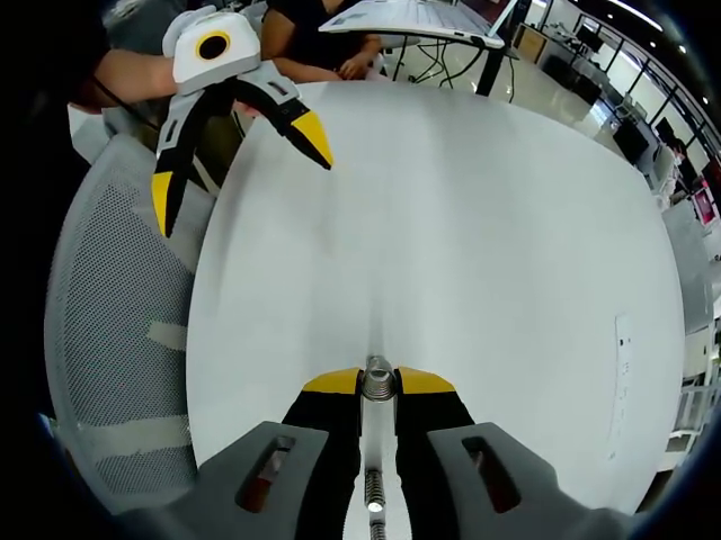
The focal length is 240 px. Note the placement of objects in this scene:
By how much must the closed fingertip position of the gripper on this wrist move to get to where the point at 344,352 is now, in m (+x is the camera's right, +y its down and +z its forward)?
(-0.028, 0.016, 0.071)

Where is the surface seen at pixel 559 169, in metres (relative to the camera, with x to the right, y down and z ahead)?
(0.327, -0.165, 0.296)

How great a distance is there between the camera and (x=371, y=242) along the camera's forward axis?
234 millimetres

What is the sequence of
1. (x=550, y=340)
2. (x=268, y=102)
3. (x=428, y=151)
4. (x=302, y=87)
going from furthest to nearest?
(x=302, y=87) > (x=428, y=151) > (x=550, y=340) > (x=268, y=102)

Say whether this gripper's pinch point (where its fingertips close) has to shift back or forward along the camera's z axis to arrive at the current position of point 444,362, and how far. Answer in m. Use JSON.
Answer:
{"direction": "forward", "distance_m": 0.069}

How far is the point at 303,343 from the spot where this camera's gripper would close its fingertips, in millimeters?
97

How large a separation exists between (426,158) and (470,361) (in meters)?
0.242

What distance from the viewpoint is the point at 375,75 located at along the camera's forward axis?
2.266 feet

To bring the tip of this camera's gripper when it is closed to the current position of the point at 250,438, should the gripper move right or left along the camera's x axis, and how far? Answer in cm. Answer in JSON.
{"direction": "left", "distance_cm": 3.8}

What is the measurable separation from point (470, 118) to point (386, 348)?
0.371m

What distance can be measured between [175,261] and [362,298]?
0.219 m

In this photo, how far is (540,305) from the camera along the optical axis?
0.214 meters

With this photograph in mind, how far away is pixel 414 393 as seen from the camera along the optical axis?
0.268ft

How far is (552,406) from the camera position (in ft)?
0.564

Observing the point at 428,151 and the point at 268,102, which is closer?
the point at 268,102

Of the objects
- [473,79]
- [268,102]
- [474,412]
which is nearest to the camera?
[268,102]

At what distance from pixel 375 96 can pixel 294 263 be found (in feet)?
1.030

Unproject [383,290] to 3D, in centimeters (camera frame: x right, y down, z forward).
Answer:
(1.1, 2.5, 21.7)

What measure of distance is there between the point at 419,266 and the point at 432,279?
0.058ft

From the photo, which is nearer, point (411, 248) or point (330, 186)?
point (411, 248)

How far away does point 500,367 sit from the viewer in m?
0.192

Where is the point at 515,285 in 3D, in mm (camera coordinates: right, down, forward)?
(153, 23, 222)

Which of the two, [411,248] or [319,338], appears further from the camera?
[411,248]

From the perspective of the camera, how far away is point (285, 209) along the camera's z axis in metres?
0.246

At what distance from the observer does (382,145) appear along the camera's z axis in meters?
0.284

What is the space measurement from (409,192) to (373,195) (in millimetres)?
41

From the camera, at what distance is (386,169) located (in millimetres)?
269
